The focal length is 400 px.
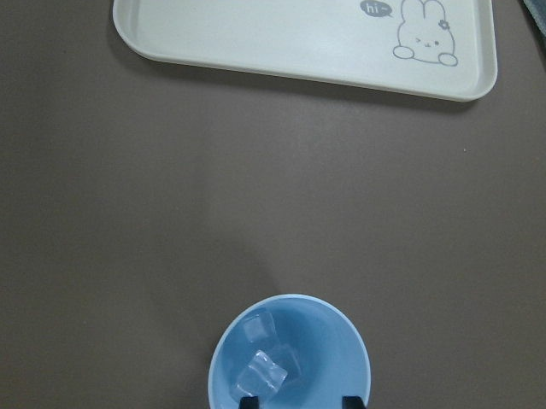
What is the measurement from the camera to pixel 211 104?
0.29m

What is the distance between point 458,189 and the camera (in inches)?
12.42

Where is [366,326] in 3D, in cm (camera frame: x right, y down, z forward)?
(6.5, 8.6, 27.9)

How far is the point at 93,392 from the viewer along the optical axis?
238mm

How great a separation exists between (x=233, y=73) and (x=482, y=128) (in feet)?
0.69

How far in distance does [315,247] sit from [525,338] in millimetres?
179

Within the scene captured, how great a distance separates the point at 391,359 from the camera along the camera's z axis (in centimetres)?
27.8

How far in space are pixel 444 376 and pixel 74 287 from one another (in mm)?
259

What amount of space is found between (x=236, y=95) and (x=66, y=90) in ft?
0.38

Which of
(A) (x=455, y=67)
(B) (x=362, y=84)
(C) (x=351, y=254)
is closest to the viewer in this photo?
(C) (x=351, y=254)

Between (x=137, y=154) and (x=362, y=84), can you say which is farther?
(x=362, y=84)

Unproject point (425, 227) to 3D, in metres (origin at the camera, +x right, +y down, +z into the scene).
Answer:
(0.116, 0.018, 0.303)

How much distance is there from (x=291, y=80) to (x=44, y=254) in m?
0.21

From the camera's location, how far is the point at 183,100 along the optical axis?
0.28m

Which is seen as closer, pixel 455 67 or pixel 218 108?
pixel 218 108

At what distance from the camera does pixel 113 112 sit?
273 mm

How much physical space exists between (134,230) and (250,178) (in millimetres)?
86

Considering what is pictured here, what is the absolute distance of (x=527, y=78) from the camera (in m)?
0.35

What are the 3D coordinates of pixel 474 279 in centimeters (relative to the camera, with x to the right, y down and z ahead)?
(15.4, 5.7, 30.3)

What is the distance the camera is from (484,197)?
0.32 m

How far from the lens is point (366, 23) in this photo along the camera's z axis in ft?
1.07

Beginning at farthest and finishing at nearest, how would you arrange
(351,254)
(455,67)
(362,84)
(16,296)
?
(455,67), (362,84), (351,254), (16,296)

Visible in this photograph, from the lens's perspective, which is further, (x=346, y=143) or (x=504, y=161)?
(x=504, y=161)
